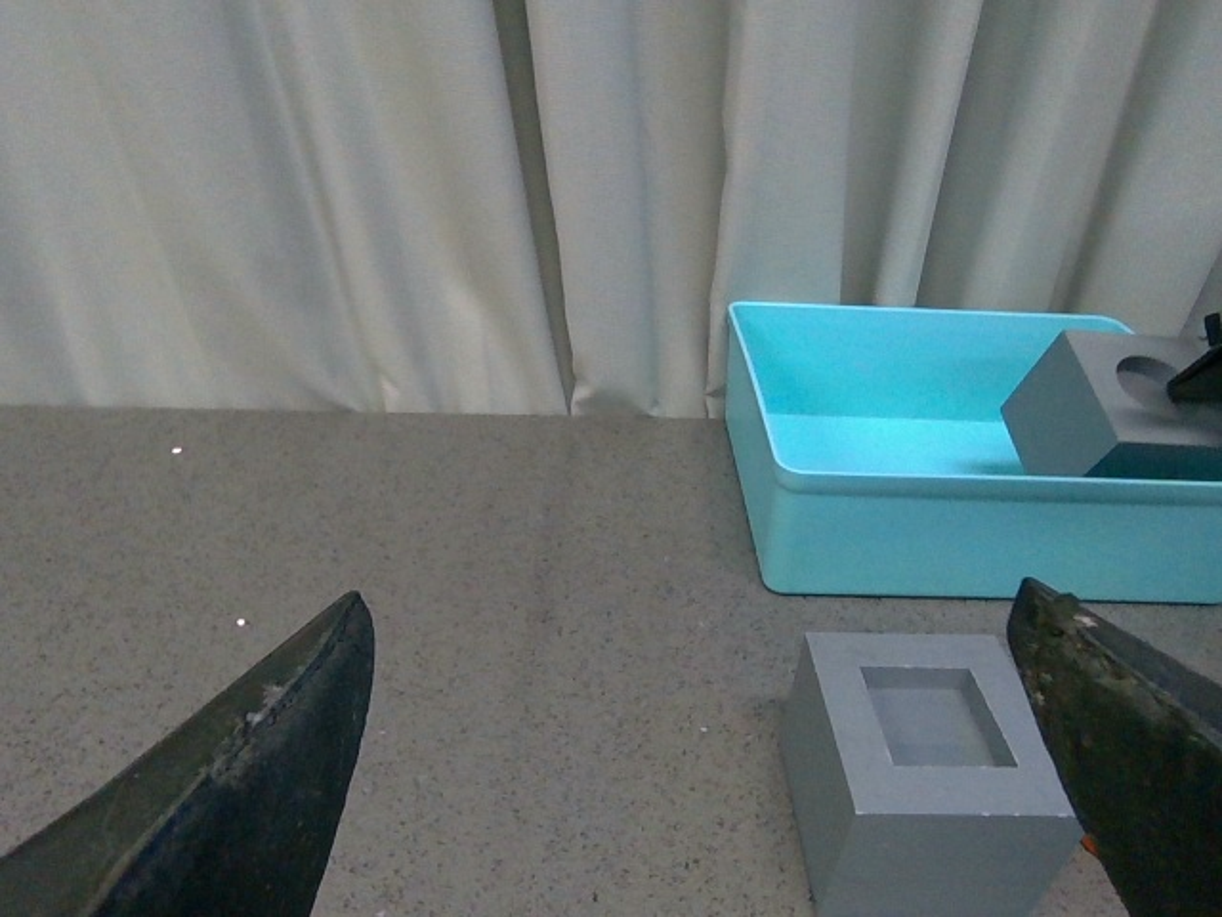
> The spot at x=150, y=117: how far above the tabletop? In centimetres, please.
23.7
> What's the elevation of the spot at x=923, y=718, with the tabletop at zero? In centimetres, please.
6.4
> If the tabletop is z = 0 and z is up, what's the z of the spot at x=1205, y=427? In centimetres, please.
11.9
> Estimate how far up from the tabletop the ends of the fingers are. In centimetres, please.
26.1
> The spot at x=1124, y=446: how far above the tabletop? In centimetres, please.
11.4
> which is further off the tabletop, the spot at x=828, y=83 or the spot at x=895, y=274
spot at x=828, y=83
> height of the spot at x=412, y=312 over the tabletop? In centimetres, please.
9.0
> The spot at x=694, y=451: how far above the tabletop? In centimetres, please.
0.0
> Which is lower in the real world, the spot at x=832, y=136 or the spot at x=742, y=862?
spot at x=742, y=862
